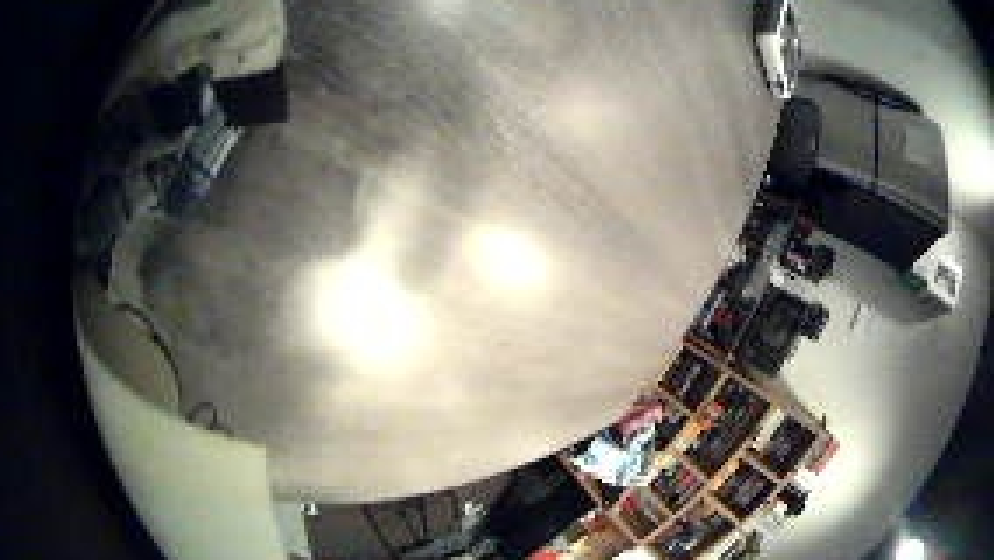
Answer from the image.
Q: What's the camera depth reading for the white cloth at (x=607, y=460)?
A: around 41.6 inches
